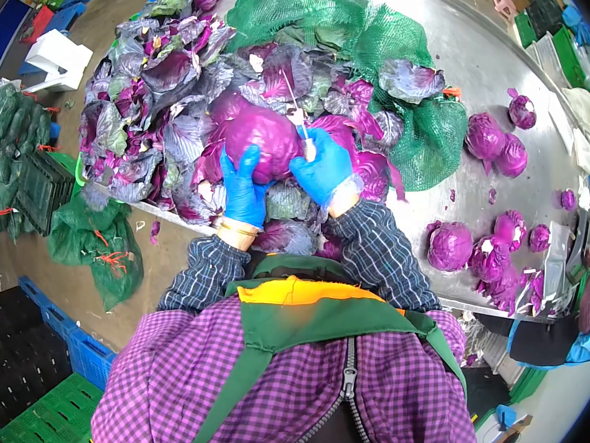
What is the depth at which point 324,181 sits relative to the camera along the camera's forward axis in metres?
0.302

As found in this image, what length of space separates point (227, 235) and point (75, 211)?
1.239 meters

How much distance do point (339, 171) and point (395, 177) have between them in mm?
163

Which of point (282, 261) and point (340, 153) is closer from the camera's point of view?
point (340, 153)

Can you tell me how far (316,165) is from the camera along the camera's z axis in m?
0.304

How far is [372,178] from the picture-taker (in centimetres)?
49.8

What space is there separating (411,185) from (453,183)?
0.183 m

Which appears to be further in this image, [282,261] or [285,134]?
[282,261]

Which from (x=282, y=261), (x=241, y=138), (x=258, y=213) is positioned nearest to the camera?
(x=241, y=138)

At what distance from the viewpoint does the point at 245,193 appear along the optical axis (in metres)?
0.330

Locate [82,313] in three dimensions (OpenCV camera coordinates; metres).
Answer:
(-1.759, 0.813, 1.334)

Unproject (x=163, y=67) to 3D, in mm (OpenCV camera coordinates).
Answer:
(-309, -373, 431)

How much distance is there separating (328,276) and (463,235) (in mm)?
342

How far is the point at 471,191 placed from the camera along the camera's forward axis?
0.543 meters

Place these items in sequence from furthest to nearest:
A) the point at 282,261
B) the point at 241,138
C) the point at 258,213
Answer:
1. the point at 282,261
2. the point at 258,213
3. the point at 241,138

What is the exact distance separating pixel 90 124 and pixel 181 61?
340 mm

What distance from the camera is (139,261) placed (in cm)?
132.1

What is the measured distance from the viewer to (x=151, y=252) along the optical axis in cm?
134.2

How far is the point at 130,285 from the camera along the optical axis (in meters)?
1.165

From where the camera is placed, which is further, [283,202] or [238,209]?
[283,202]

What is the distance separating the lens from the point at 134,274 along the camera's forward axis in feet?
4.100

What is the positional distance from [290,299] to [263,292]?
0.031 m

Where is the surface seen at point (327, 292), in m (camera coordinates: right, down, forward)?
(0.036, 0.079, 0.259)
